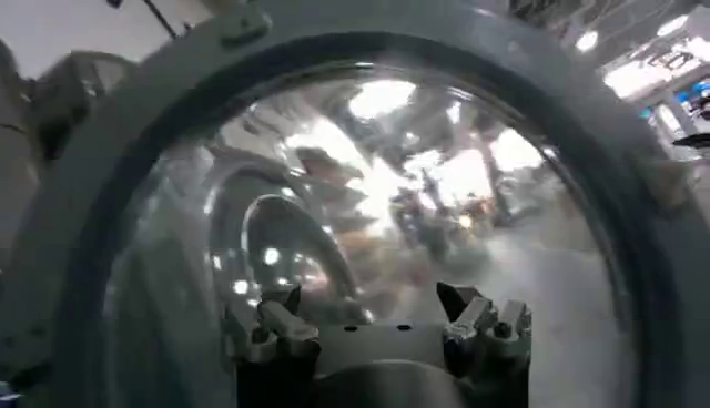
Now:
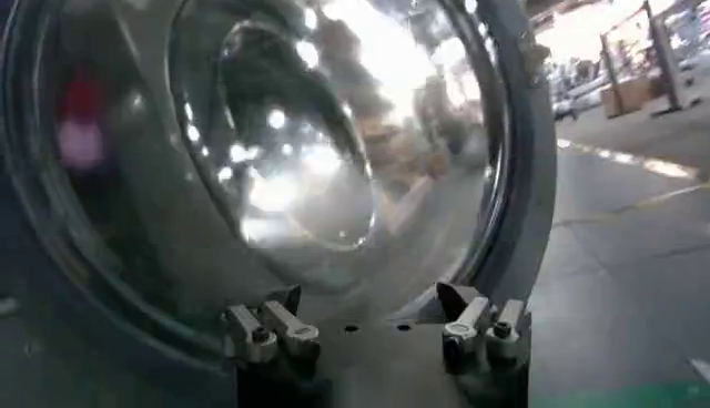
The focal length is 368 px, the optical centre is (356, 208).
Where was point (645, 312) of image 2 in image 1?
out of view
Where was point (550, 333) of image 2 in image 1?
out of view
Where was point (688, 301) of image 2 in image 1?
out of view
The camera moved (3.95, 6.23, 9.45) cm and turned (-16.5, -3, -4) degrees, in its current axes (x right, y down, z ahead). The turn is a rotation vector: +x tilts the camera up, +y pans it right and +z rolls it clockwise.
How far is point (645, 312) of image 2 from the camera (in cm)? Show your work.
Match in image 1: out of view, so can't triangulate
Depth: about 74.9 cm
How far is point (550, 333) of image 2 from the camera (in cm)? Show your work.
Match in image 1: out of view, so can't triangulate
Depth: about 80.1 cm
